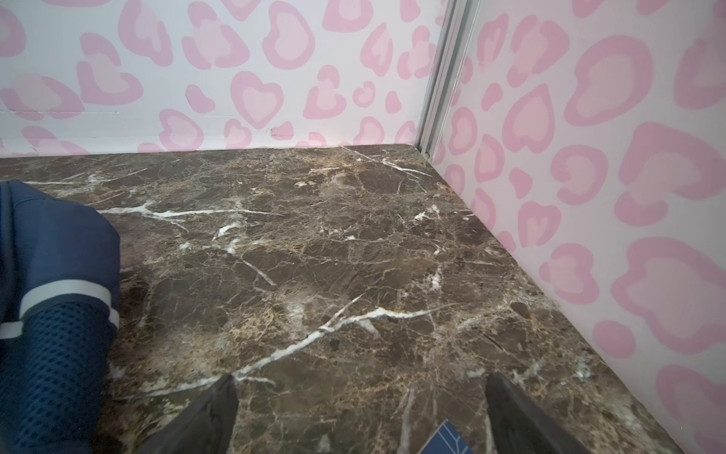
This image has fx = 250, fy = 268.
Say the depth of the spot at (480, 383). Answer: About 0.185m.
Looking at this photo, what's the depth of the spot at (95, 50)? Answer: About 0.305m.
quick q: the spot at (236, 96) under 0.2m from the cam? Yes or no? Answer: No.
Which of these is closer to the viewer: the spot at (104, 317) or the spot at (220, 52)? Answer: The spot at (104, 317).
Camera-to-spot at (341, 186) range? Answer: About 0.345m.
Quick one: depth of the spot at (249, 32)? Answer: About 0.335m.
